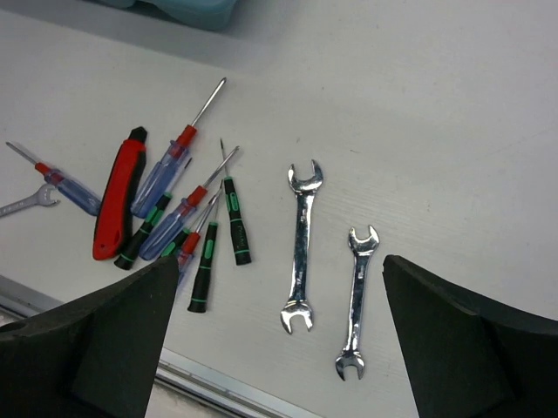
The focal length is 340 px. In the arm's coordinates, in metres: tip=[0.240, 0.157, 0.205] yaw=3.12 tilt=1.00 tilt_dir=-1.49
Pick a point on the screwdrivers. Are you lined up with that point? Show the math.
Screwdrivers: at (162, 207)
Where the gripper would land if lowered straight down: (312, 264)
Offset right in the picture: about -0.165 m
Offset up in the picture: about 0.064 m
Picture right, in the arm's axes = (cos(yaw), sin(yaw)) = (cos(3.12), sin(3.12)) = (-1.000, 0.022)
Picture up, in the arm's axes = (-sin(yaw), cos(yaw)) = (-0.022, -1.000)
Move = offset right * picture right + offset up * picture up = -0.165 * (-1.000, 0.022) + 0.064 * (-0.022, -1.000) = (0.164, -0.068) m
Target = tip + move = (0.240, 0.157) + (0.164, -0.068) = (0.404, 0.089) m
Distance to move = sqrt(0.164^2 + (-0.068)^2) = 0.178 m
Lined up (within 0.02 m)? 0.178 >= 0.02, so no
